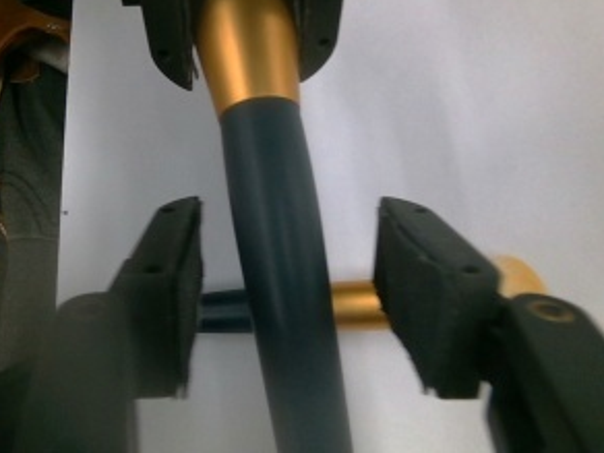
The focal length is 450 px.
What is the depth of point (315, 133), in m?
0.186
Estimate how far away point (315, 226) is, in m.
0.080
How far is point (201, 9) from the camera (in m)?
0.098
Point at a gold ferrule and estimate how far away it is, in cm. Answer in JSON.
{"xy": [245, 27], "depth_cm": 9.3}
